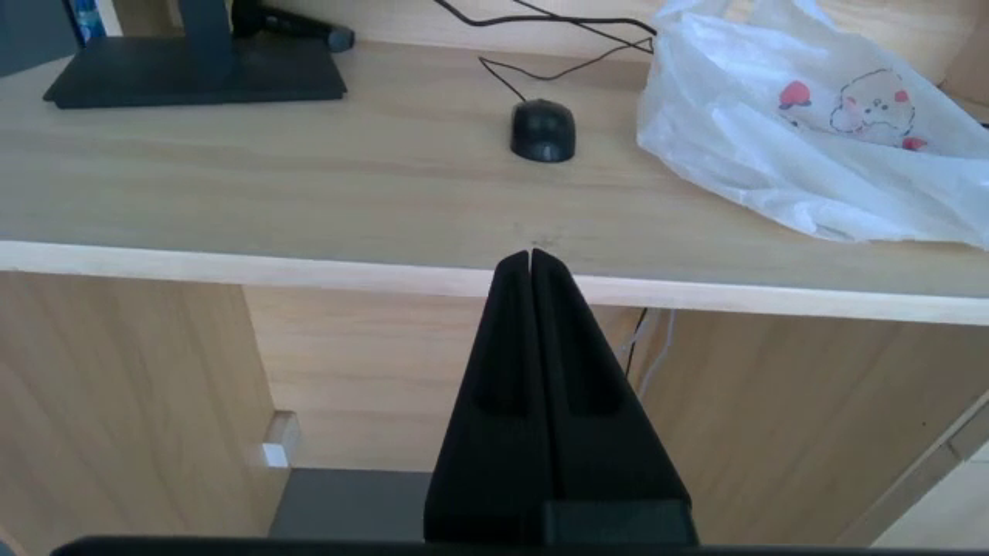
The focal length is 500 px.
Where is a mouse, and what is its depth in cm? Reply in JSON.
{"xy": [544, 130], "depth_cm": 38.2}
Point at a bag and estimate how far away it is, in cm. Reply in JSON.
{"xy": [791, 94], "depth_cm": 49.2}
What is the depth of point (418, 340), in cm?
94.3
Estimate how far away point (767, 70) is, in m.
0.49
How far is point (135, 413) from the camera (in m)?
0.61
